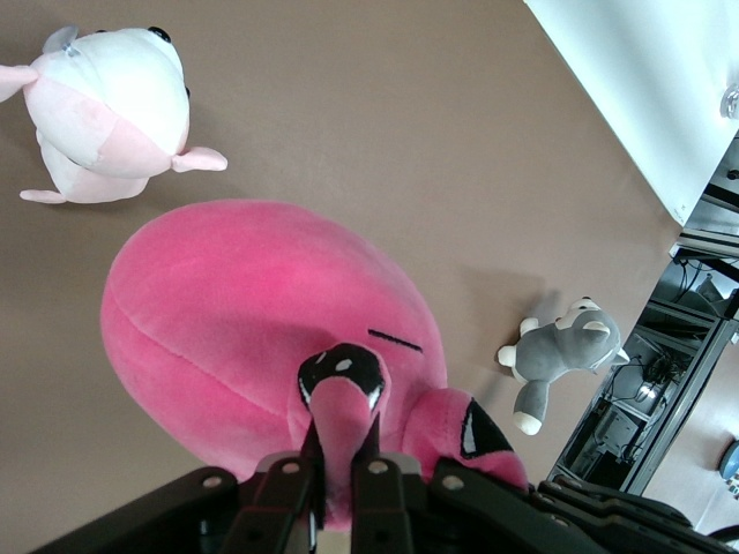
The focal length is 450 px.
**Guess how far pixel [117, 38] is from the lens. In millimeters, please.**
It's about 301 mm away.

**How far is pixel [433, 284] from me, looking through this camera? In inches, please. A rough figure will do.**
It's roughly 28 in from the lens.

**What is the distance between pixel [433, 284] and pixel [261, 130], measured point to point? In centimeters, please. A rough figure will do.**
It comes to 35 cm.

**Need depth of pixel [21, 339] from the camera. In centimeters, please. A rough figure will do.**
44 cm or so.

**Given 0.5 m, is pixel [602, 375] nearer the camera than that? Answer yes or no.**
no

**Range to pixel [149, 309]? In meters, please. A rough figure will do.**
It's about 0.19 m away.

